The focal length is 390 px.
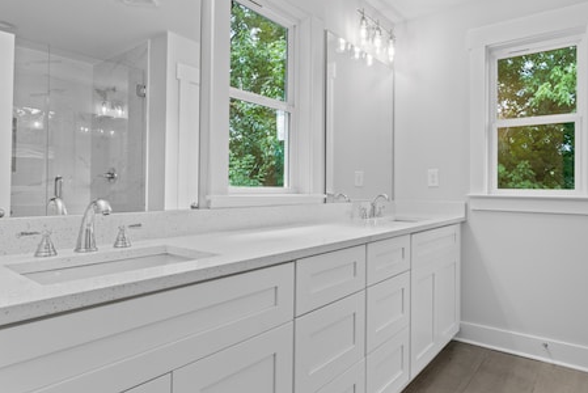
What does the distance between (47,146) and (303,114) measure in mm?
1316

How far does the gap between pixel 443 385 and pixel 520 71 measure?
6.74ft

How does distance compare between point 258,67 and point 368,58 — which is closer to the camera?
point 258,67

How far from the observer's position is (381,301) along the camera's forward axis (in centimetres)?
169

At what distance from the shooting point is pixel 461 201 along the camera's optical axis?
8.81 ft

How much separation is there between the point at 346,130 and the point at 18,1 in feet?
5.74

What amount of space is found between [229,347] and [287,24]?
1.79 meters

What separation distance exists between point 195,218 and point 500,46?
230cm

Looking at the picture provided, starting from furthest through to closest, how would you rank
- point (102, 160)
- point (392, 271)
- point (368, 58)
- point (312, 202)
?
point (368, 58), point (312, 202), point (392, 271), point (102, 160)

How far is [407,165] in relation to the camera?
2.95 metres

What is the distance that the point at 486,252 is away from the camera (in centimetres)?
259

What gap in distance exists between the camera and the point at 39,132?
4.03 feet

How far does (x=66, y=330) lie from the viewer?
30.1 inches

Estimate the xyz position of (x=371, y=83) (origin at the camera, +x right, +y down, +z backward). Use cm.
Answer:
(55, -80, -271)

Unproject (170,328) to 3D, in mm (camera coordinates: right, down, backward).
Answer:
(-277, 299, -930)

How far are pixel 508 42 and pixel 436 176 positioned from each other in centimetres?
101

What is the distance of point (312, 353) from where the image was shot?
132 cm

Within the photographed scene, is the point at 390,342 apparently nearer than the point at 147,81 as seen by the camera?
No

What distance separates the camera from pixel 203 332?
100cm

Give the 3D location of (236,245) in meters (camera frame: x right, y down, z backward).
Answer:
(-0.19, 0.17, -1.37)

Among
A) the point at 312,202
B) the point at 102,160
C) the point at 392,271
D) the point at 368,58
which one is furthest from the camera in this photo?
the point at 368,58

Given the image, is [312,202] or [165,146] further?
[312,202]

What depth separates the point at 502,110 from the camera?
2.58 m
